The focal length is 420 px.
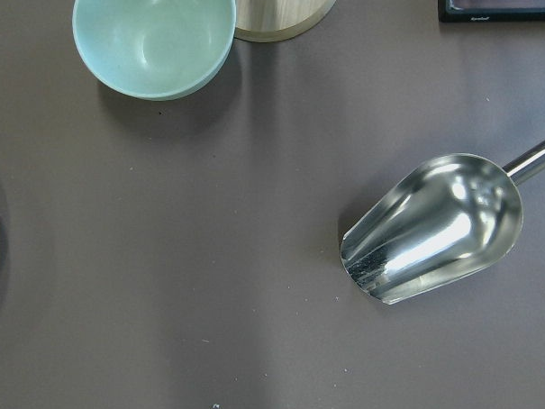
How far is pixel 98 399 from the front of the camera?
1.235 ft

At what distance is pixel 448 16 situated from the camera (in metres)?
0.378

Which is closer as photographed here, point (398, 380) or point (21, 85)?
point (398, 380)

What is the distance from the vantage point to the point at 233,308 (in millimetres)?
377

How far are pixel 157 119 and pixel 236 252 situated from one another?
0.145 metres

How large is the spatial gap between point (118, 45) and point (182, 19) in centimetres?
6.3

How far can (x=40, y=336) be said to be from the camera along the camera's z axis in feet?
1.251

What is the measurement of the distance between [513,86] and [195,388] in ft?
1.299

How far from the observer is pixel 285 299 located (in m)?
0.376

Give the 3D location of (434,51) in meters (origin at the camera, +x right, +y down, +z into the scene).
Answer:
(0.149, -0.141, 0.384)

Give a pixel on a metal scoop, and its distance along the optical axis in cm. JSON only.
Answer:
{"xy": [432, 230], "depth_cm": 35.2}

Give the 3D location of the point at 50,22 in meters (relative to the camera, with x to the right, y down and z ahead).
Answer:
(-0.215, -0.176, 0.398)

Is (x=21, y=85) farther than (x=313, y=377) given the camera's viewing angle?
Yes

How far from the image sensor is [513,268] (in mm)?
370

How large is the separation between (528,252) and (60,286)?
42.4cm

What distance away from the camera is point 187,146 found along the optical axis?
0.387 m

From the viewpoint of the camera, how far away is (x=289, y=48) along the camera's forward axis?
1.277 ft
